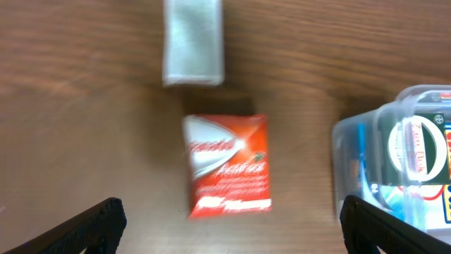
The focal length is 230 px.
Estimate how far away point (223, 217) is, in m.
0.215
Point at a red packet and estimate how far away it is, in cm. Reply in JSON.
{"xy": [224, 137], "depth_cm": 18.9}
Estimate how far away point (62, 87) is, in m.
0.208
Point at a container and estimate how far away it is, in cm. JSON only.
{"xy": [390, 148], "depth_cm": 18.3}
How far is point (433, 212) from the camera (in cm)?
21.3
